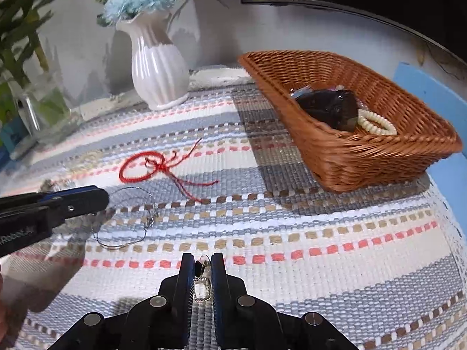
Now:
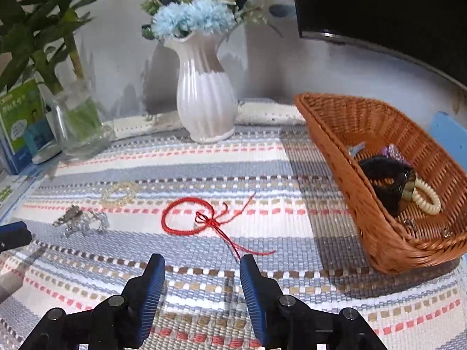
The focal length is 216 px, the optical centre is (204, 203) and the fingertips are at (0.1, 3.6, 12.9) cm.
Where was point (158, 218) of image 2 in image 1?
[117, 173]
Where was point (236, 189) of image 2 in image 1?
[186, 139]
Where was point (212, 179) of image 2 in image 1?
[165, 135]
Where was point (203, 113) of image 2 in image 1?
[155, 82]
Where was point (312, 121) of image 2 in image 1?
[256, 74]
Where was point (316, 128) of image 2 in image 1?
[259, 79]
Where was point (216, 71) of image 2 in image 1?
[164, 44]
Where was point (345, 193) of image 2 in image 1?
[288, 128]
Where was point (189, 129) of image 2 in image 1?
[146, 100]
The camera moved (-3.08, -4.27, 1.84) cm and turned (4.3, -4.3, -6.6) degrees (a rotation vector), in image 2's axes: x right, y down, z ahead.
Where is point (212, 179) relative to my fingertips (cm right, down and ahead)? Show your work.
Same point in image 1: (165, 135)
Lens distortion: too large to triangulate
Depth: about 25.8 cm
Right of the camera = (x - centre x) * depth / focal length = (212 - 204) * 25.8 / 216 = 1.0 cm
Down from the camera = (y - centre y) * depth / focal length = (179 - 203) * 25.8 / 216 = -2.9 cm
Offset = (right, down, depth) - fingertips = (1.0, -2.9, 25.8) - (0.1, 3.6, 12.9) = (0.9, -6.5, 12.9) cm
Would closing now pinch that exact spot? no
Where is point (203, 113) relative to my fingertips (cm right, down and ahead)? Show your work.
Same point in image 1: (155, 82)
Lens distortion: too large to triangulate
Depth: about 28.5 cm
Right of the camera: about -0.1 cm
Down from the camera: about -12.6 cm
Offset = (right, down, depth) - fingertips = (-0.1, -12.6, 28.5) - (0.1, 3.6, 12.9) = (-0.2, -16.2, 15.6) cm
Would closing now pinch that exact spot? no
